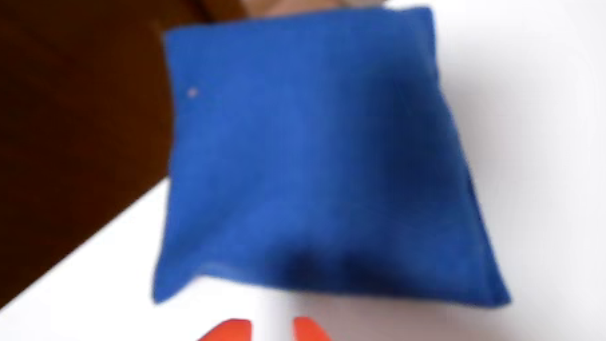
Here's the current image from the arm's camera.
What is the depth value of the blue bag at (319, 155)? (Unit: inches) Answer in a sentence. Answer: In this image, the depth of the blue bag at (319, 155) is roughly 5.7 inches.
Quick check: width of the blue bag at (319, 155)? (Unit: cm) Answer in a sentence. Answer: In reality, the blue bag at (319, 155) is 9.2 centimetres wide.
